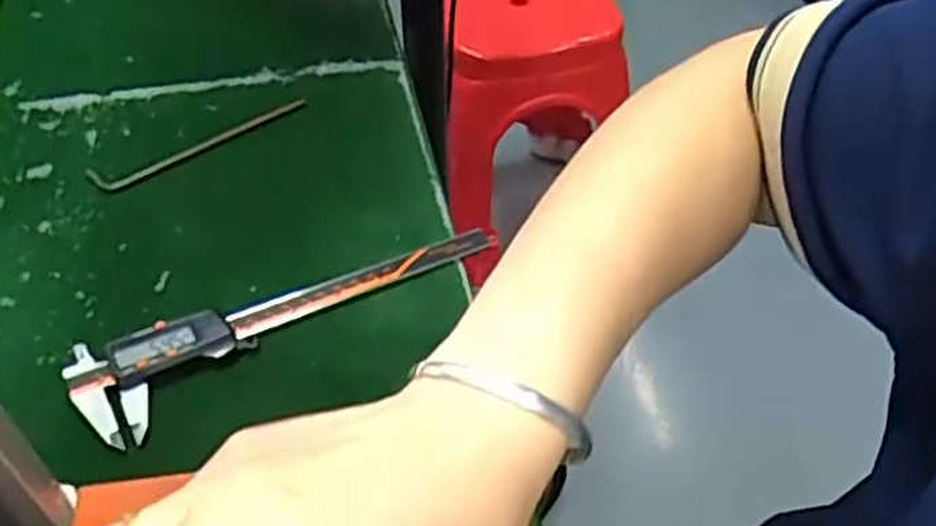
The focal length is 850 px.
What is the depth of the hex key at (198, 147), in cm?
55.6
